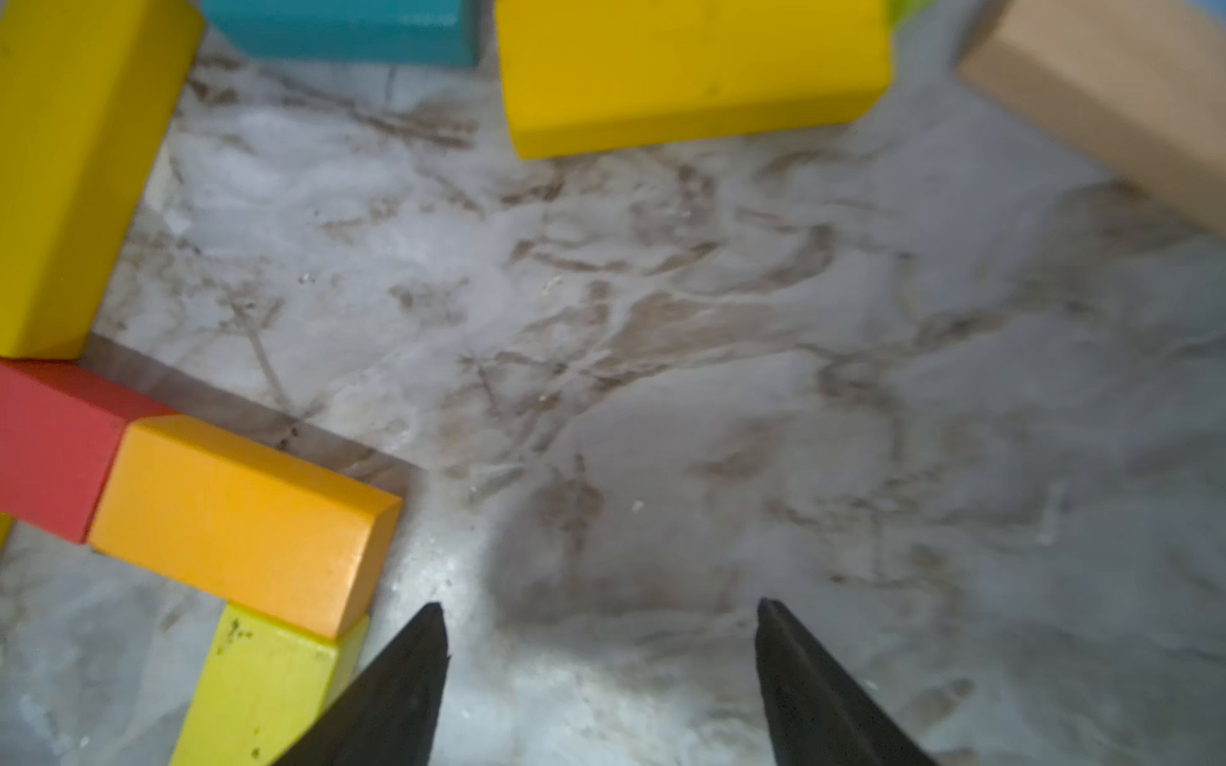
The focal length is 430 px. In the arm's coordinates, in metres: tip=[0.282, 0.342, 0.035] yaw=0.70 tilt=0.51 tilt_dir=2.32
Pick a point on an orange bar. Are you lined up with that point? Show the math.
Orange bar: pixel (246, 517)
Going straight down, the gripper lands at: (608, 591)
Offset right in the picture ≈ -0.083 m
Offset up in the picture ≈ 0.021 m
Picture right, in the arm's axes = (cos(yaw), sin(yaw)) = (cos(0.70), sin(0.70)) = (0.765, 0.644)
Picture up, in the arm's axes = (-sin(yaw), cos(yaw)) = (-0.644, 0.765)
Move = offset right · picture right + offset up · picture up = -0.083 · (0.765, 0.644) + 0.021 · (-0.644, 0.765) = (-0.077, -0.037) m
Goal = tip + move = (0.282, 0.342) + (-0.077, -0.037) = (0.205, 0.305) m
Distance to move = √((-0.077)² + (-0.037)²) = 0.085 m
Lined up (within 0.02 m)? 0.085 ≥ 0.02, so no
